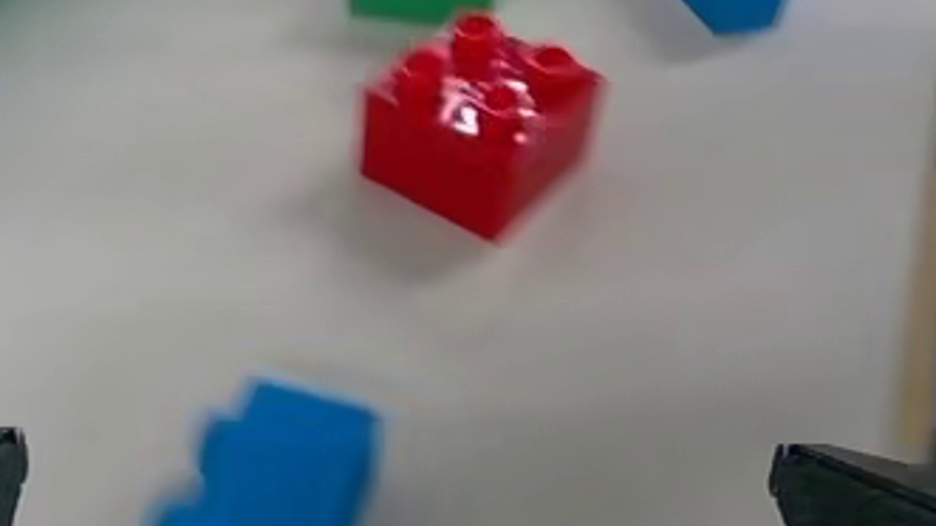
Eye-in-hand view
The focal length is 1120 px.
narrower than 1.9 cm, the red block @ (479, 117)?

No

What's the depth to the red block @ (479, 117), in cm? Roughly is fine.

Around 20 cm

